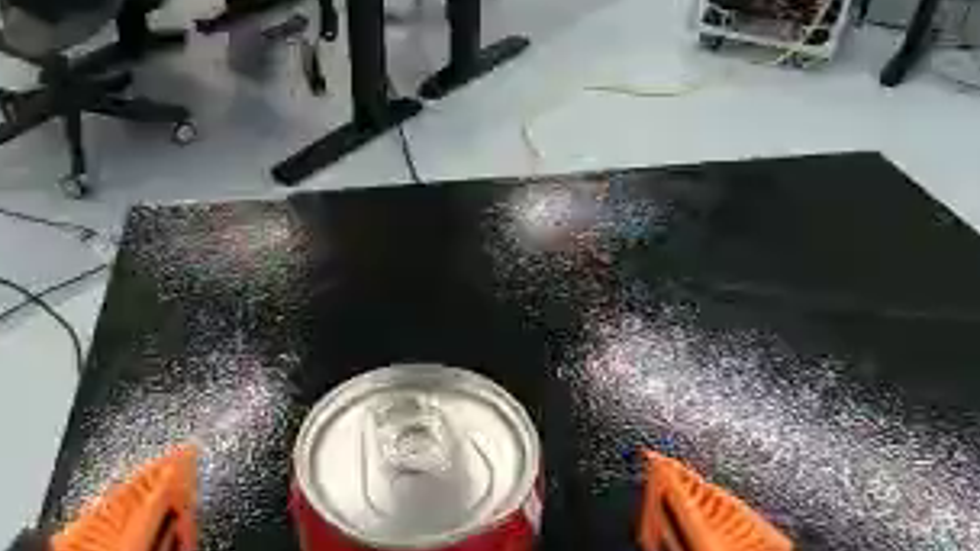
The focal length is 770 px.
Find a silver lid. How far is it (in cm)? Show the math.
Pixel: (417, 455)
Opposite edges: (294, 457), (536, 457)
Size in the image = 536 − 294 = 242 px
Real size ≈ 5.3 cm
Depth = focal length × real size / size in the image = 770 × 5.3 / 242 = 16.9 cm
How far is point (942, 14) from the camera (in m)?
2.858
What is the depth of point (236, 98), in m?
2.454
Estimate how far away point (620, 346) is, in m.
0.356
